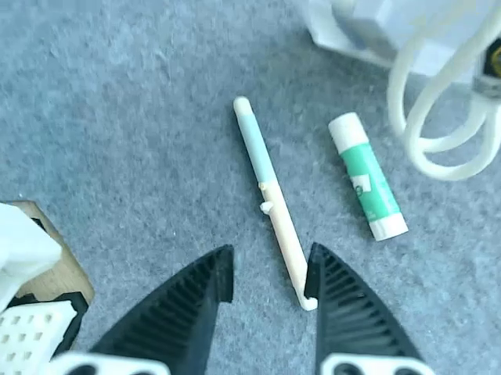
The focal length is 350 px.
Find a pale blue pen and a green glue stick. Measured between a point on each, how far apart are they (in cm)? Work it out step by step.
Pale blue pen: at (274, 206), depth ≈ 21.7 cm
Green glue stick: at (387, 223), depth ≈ 20.9 cm
Difference in the image plane ≈ 6.7 cm
Depth difference = 21.7 − 20.9 = 0.8 cm
Straight-line distance = √(difference in the image plane² + depth difference²) = √(6.7² + 0.8²) = 6.7 cm
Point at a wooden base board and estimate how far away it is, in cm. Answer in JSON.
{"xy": [66, 277], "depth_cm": 21.9}
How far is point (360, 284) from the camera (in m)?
0.104
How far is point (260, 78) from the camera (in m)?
0.249
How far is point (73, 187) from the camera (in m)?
0.228
